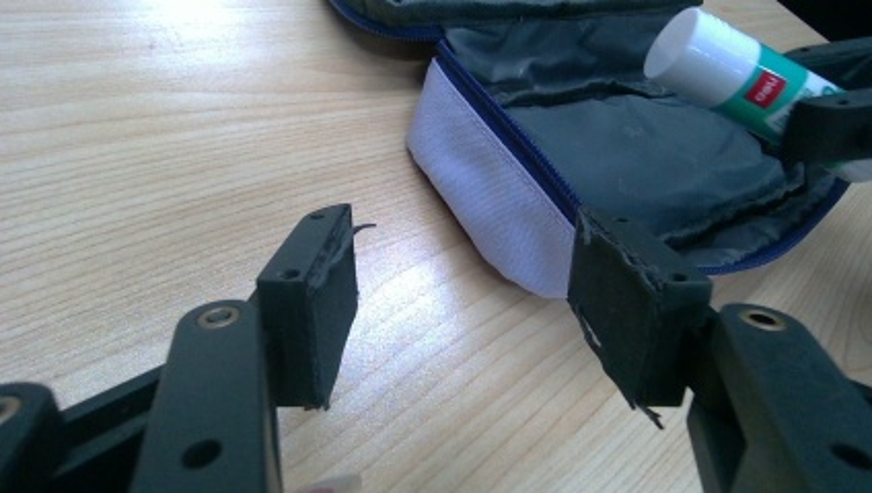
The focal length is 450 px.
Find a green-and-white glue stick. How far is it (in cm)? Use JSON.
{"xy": [710, 62], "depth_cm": 14.7}
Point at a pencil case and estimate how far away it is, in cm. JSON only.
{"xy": [546, 132], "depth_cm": 20.8}
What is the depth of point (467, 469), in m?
0.13
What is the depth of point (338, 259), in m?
0.09
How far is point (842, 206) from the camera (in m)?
0.27
